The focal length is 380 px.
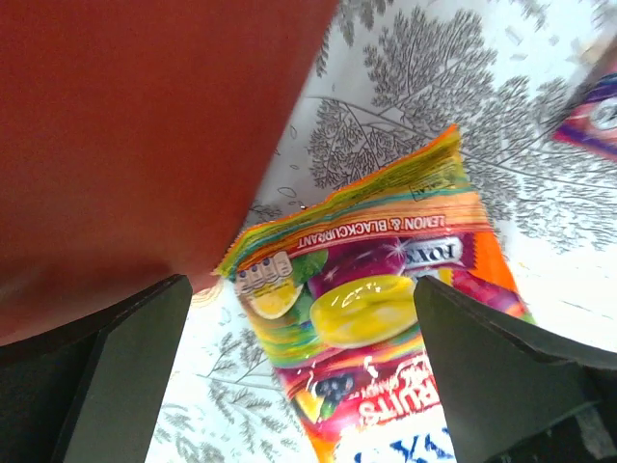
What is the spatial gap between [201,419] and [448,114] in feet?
0.76

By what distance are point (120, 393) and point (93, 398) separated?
1.2 cm

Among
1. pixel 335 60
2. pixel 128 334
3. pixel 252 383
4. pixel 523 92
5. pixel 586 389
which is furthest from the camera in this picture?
pixel 252 383

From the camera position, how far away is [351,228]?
0.17 metres

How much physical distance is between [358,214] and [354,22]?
0.10 m

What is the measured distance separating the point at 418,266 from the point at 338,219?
0.04 meters

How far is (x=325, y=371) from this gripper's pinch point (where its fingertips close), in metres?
0.06

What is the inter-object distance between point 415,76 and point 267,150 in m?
0.08

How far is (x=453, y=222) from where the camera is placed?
16.2 centimetres

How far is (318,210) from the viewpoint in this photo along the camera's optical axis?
177 mm

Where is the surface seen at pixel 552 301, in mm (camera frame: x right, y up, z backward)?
(113, -30, -172)

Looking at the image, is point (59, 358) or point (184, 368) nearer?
point (59, 358)

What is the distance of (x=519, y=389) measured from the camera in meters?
0.08

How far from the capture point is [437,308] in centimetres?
12.8

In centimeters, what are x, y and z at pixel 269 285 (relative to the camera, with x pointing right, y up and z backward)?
(-2.1, -2.4, -18.6)

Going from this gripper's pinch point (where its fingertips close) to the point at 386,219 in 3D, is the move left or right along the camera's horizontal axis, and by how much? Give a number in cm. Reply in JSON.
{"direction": "right", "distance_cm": 3.7}

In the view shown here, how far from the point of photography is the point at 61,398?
73mm

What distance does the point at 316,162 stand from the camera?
200mm

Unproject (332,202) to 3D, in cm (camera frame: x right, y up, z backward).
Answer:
(1.0, 1.6, -17.4)

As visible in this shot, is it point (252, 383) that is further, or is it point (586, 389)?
point (252, 383)

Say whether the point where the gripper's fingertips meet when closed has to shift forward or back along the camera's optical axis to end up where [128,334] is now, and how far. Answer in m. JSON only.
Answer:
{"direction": "back", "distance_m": 0.049}

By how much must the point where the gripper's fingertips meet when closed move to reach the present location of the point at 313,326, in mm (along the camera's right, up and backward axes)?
(5, -24, -30)

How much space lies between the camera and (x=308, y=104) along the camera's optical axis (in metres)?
0.20

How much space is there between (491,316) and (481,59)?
12.9cm

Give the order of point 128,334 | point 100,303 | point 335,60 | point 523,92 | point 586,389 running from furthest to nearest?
point 335,60
point 523,92
point 100,303
point 128,334
point 586,389

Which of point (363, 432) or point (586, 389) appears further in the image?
point (363, 432)

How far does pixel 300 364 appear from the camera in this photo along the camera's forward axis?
0.608 feet
